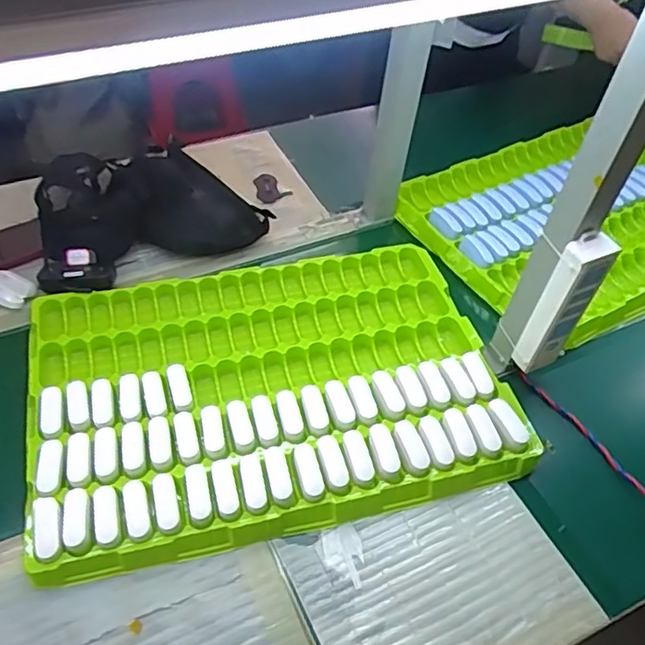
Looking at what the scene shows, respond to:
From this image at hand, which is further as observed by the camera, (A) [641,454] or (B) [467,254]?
(A) [641,454]

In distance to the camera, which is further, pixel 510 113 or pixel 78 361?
pixel 510 113

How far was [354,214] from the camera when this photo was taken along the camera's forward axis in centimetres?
102.1

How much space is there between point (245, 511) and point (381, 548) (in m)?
0.153

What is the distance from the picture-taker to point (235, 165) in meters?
1.100

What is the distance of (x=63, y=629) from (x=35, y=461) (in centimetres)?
18.2

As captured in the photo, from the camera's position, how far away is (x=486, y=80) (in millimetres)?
1469

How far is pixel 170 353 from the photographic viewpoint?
80.7 cm

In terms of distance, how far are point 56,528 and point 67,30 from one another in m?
0.486

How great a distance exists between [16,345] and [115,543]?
0.353 m

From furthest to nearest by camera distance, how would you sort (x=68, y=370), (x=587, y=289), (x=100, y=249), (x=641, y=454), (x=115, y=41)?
(x=641, y=454), (x=100, y=249), (x=68, y=370), (x=587, y=289), (x=115, y=41)

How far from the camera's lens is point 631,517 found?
702mm

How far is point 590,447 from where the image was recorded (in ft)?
2.484

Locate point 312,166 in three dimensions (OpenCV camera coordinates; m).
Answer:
(-0.020, -0.318, 1.228)

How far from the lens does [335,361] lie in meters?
0.819

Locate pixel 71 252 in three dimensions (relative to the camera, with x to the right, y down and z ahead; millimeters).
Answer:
(-364, -101, 851)

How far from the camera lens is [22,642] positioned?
558mm

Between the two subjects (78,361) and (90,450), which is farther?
(78,361)

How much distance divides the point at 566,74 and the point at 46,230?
4.213ft

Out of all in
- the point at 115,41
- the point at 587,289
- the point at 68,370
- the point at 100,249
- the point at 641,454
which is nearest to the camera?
the point at 115,41

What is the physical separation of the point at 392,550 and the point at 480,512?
0.111 meters

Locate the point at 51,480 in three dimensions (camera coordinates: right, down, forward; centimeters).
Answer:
(-29.8, 17.3, 63.7)

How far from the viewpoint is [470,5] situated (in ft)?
1.411
